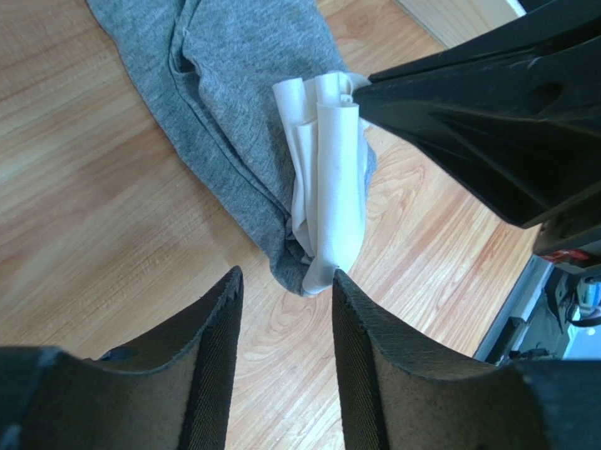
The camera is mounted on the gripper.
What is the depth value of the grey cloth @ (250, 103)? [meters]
0.155 meters.

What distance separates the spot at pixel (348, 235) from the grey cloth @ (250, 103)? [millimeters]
63 millimeters.

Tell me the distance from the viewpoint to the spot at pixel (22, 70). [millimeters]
118 millimeters.

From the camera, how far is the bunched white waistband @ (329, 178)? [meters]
0.149 meters.

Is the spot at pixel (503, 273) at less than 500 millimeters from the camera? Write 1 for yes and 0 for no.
1

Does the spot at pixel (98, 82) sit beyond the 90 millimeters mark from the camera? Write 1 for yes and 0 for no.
1

